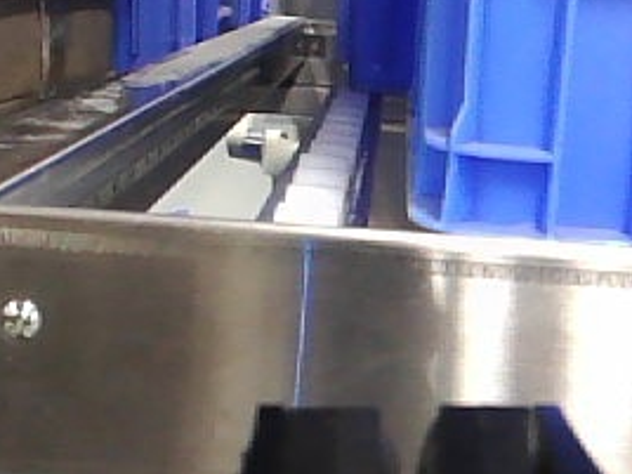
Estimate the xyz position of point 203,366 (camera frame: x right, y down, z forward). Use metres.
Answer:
(-0.026, 0.030, 0.279)

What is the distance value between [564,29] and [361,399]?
0.373 feet

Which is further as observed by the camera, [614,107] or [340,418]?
[614,107]

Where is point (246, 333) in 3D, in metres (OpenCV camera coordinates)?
(-0.016, 0.023, 0.276)

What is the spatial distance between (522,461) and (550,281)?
0.557 ft

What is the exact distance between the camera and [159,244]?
272mm

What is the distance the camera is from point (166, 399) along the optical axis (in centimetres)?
28.1

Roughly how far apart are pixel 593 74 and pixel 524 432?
0.224 m

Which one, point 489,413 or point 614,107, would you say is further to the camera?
point 614,107

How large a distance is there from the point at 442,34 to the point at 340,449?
0.241 metres

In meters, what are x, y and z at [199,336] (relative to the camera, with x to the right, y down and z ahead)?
(-0.027, 0.023, 0.277)

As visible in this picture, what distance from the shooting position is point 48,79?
0.592 m

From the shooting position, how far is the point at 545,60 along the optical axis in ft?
1.042

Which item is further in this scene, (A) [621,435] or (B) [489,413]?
(A) [621,435]

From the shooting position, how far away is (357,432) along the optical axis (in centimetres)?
10.7

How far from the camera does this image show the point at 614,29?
312 millimetres

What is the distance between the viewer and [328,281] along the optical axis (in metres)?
0.273

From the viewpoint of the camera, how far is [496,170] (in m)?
0.328

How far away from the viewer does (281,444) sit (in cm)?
10.7

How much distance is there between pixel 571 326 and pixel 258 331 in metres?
0.073

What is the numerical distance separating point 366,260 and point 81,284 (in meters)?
0.066
